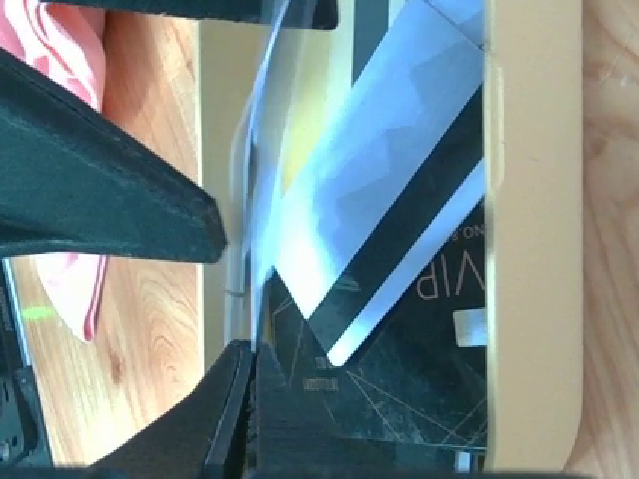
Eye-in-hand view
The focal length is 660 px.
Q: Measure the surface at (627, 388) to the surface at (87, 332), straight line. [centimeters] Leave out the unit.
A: 27.8
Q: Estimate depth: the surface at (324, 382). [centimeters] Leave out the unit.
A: 18.4
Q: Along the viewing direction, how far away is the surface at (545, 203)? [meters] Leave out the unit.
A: 0.134
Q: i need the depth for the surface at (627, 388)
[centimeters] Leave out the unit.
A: 14.8
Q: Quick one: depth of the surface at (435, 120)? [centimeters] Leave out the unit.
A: 16.3
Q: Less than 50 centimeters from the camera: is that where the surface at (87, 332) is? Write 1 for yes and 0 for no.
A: 1
